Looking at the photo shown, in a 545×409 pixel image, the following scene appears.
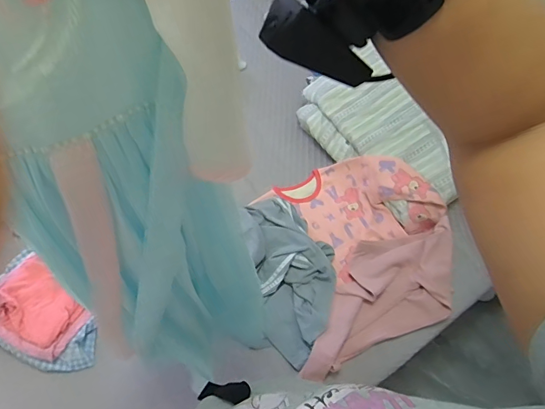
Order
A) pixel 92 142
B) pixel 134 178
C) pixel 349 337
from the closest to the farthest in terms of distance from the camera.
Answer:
pixel 92 142 → pixel 134 178 → pixel 349 337

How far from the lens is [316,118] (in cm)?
122.1

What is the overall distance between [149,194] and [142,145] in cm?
4.4

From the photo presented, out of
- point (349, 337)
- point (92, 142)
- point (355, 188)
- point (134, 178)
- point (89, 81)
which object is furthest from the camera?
point (355, 188)

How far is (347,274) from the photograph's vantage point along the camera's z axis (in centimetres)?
105.7

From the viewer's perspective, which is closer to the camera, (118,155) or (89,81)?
(89,81)

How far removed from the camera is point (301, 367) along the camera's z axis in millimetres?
930

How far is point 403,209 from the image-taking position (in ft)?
3.70

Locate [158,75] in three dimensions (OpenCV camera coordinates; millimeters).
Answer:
(-69, -78, 240)

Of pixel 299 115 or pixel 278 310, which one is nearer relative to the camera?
pixel 278 310

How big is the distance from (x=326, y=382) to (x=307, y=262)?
0.28 metres

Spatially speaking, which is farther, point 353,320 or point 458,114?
point 353,320

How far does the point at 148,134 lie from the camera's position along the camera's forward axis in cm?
26.8

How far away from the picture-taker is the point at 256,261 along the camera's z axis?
1.03 m

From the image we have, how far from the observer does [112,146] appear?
26.3cm

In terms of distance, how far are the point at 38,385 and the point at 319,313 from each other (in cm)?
64.6

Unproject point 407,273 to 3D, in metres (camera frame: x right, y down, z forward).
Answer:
(0.357, 0.183, 1.066)

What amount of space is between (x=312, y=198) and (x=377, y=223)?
200 millimetres

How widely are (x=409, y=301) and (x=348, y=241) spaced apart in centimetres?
21.7

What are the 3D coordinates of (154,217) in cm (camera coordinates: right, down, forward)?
(-9.6, 1.1, 32.2)

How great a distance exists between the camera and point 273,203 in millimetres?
1105

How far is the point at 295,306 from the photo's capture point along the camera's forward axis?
986mm

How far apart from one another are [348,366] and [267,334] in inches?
11.04
